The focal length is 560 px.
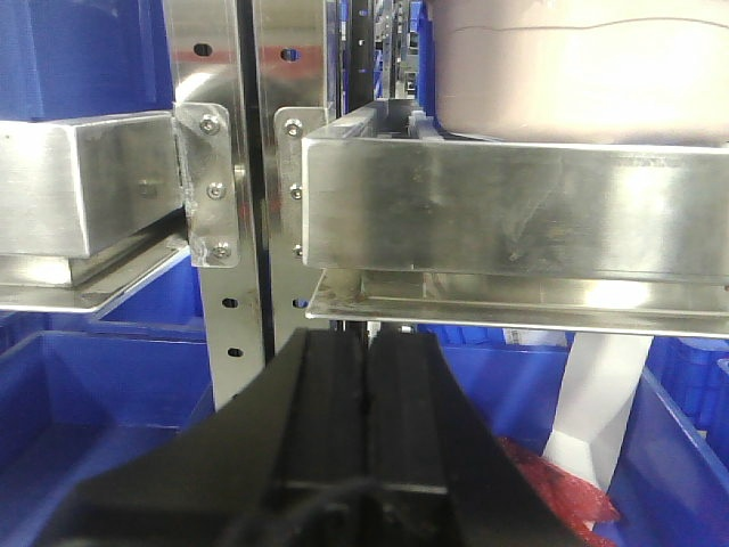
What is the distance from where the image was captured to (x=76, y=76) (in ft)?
1.49

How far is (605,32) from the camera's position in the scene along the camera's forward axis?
470 millimetres

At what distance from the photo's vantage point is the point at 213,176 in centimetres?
40.8

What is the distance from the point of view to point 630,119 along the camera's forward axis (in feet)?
1.65

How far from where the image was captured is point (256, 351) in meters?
0.47

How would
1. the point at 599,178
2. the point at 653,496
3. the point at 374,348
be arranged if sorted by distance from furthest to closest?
the point at 653,496 → the point at 599,178 → the point at 374,348

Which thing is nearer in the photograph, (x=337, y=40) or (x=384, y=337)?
(x=384, y=337)

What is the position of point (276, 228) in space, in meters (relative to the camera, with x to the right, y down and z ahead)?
(-0.058, -0.016, 0.429)

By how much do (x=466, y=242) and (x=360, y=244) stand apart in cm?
5.4

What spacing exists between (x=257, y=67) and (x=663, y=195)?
0.831 ft

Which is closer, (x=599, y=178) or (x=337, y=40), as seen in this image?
(x=599, y=178)

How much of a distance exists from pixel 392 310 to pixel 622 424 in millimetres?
698

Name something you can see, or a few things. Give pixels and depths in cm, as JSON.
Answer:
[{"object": "tub", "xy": [581, 68], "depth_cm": 47.5}]

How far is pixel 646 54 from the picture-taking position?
0.49 m

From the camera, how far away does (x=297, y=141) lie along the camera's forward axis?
0.39m

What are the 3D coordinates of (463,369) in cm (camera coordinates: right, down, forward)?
(17.4, 19.0, 89.1)

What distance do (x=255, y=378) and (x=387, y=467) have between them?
0.106 ft

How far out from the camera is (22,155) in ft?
0.93
